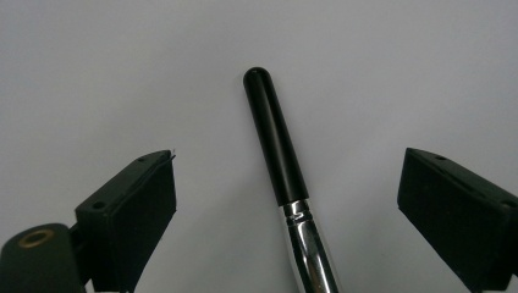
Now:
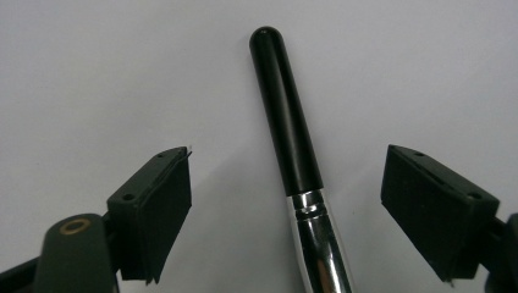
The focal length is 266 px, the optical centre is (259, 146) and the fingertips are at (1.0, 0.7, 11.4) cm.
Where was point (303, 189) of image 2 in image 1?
[292, 199]
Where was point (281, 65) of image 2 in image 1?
[270, 98]
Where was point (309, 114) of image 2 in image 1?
[297, 137]
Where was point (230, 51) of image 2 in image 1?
[227, 88]
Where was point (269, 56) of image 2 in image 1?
[259, 91]
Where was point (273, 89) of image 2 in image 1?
[263, 119]
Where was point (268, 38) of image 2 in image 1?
[258, 76]
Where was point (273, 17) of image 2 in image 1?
[262, 58]
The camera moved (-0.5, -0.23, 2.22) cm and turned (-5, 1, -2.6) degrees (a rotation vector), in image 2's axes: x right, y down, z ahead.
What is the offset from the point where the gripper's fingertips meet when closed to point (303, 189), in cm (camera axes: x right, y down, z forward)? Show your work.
In image 1: (292, 199)
Lens distortion: small
Without the rotation = (292, 199) rotated by (5, -1, 2.6) degrees = (285, 176)
Parallax in x = 285 - 303 = -18 px
Pixels from centre = 285 - 259 = 26 px
Depth = (focal length * move right - pixels from centre * move ahead) / parallax = (266 * (-0.5) - 26 * 2.22) / (-18) = (-133 - 57.72) / (-18) = -190.72 / (-18) = 10.6 cm
Right of the camera = (x - centre x) * depth / focal length = (303 - 259) * 10.6 / 266 = 1.8 cm
Down from the camera = (y - centre y) * depth / focal length = (189 - 146) * 10.6 / 266 = 1.7 cm
Offset = (right, down, depth) - fingertips = (1.8, 1.7, 10.6) - (1.0, 0.7, 11.4) = (0.8, 1.0, -0.8) cm
Between the fingers? yes
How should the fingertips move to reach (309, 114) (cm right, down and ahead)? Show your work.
In image 1: (297, 137)
Lens distortion: small
Without the rotation = (297, 137) rotated by (5, -1, 2.6) degrees = (293, 115)
Parallax in x = 293 - 309 = -16 px
Pixels from centre = 293 - 259 = 34 px
Depth = (focal length * move right - pixels from centre * move ahead) / parallax = (266 * (-0.5) - 34 * 2.22) / (-16) = (-133 - 75.48) / (-16) = -208.48 / (-16) = 13.0 cm
Right of the camera = (x - centre x) * depth / focal length = (309 - 259) * 13.0 / 266 = 2.4 cm
Down from the camera = (y - centre y) * depth / focal length = (114 - 146) * 13.0 / 266 = -1.6 cm
Offset = (right, down, depth) - fingertips = (2.4, -1.6, 13.0) - (1.0, 0.7, 11.4) = (1.4, -2.3, 1.6) cm
Between the fingers? no
